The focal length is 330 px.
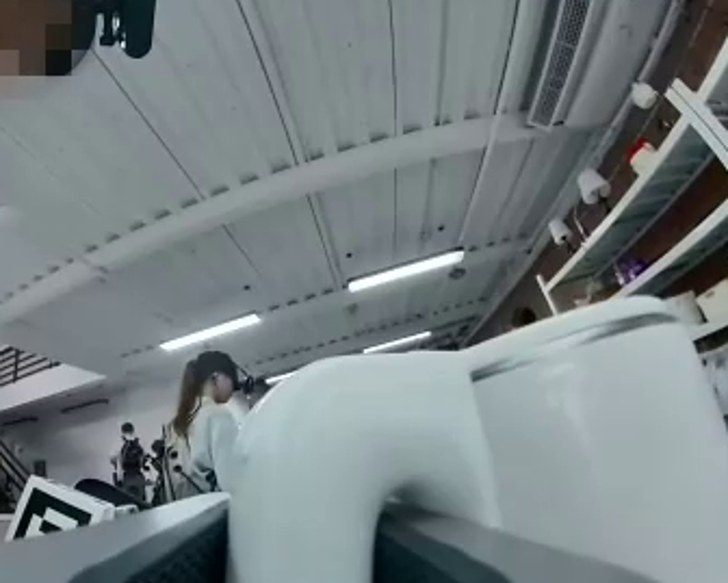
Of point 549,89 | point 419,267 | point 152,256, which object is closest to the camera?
point 549,89

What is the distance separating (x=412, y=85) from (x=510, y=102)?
81.1 centimetres

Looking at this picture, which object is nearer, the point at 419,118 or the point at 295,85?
the point at 295,85

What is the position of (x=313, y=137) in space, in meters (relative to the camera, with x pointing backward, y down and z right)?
(-2.092, -1.031, -0.309)

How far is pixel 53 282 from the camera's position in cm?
205.9

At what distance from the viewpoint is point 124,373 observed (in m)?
3.792

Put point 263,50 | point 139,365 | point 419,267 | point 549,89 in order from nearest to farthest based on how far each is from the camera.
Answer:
point 263,50
point 549,89
point 419,267
point 139,365

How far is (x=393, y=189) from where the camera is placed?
2786mm

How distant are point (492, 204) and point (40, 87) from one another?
3.724m

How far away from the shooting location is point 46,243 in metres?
1.828

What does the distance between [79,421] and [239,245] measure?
454.3cm

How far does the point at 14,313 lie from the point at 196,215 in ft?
7.128

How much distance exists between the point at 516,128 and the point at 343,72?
4.295 feet

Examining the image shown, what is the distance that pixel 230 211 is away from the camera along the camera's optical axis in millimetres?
2160

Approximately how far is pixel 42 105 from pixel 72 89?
201 millimetres

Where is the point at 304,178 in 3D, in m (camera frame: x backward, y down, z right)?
(-2.196, -0.783, -0.390)

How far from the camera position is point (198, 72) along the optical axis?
4.705 feet

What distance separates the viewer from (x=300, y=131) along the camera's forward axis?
6.607 feet

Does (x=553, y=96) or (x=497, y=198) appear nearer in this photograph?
(x=553, y=96)

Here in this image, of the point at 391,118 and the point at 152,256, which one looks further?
the point at 152,256

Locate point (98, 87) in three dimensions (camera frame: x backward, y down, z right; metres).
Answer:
(-1.232, -1.125, -1.298)

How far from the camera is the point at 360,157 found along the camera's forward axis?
2.232 meters

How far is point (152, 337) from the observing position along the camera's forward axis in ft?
12.080
